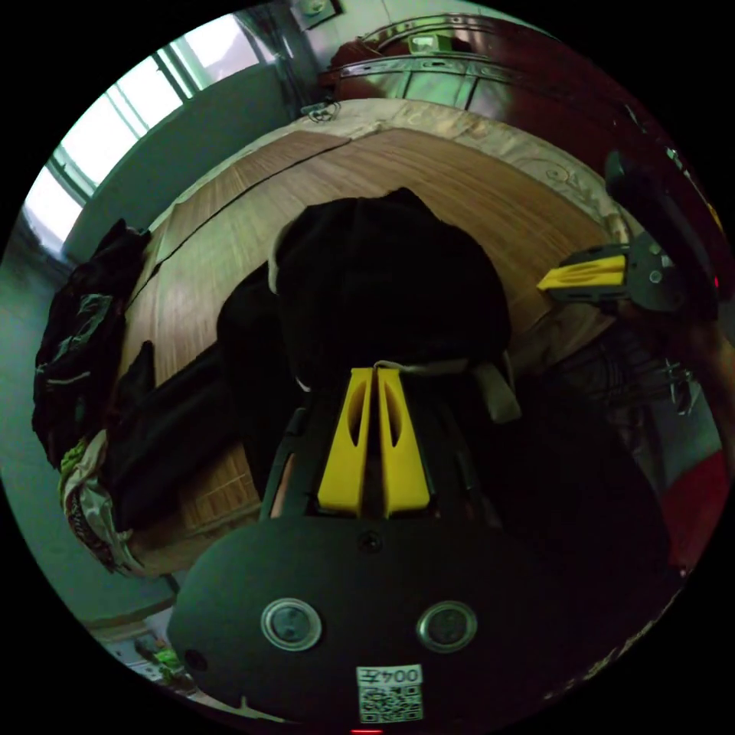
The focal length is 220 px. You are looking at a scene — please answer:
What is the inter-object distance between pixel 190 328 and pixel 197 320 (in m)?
0.026

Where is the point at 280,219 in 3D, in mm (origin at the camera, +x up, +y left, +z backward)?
(389, 225, -432)

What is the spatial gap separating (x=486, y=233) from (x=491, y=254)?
0.055 metres

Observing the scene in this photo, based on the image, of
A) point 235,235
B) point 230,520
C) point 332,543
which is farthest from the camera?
point 235,235

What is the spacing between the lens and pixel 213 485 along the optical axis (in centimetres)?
27.8

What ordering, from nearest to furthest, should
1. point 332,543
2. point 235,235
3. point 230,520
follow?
1. point 332,543
2. point 230,520
3. point 235,235

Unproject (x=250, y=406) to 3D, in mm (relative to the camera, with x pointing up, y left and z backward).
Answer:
(-44, 161, -264)

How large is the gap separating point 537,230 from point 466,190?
186 millimetres

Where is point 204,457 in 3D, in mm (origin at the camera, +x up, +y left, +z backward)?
(-142, 284, -290)

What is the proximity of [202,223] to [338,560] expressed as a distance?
39.91 inches

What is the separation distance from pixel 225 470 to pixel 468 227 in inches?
23.52

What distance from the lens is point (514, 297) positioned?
10.71 inches

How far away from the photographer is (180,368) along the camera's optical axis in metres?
0.365

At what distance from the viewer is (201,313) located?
0.396 m

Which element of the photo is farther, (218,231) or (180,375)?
(218,231)

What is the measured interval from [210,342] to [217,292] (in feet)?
0.441

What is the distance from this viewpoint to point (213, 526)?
259 mm

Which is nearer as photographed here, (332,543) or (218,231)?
(332,543)

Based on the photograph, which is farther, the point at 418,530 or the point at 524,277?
the point at 524,277

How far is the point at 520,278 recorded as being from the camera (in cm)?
27.8

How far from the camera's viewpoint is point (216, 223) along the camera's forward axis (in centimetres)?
51.7

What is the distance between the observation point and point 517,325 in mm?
263

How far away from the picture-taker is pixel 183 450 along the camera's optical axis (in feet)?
0.966
